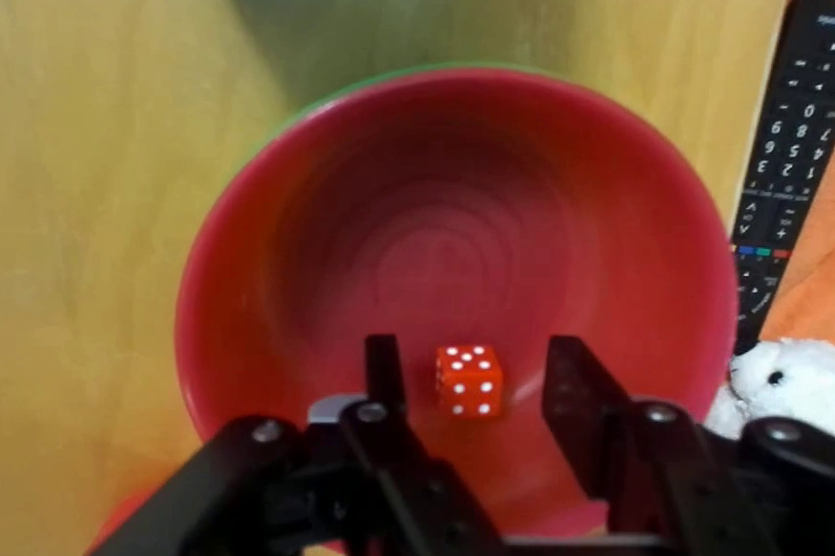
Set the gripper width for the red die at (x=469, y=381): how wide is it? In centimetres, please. About 1.8 centimetres across.
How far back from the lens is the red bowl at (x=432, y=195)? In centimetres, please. Close to 18.2 centimetres.
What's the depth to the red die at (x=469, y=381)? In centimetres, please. It's 18.7 centimetres away.
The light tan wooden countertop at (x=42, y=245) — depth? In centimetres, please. About 19.4 centimetres.
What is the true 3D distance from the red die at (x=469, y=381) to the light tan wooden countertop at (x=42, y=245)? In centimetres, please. Estimated: 12.3 centimetres.
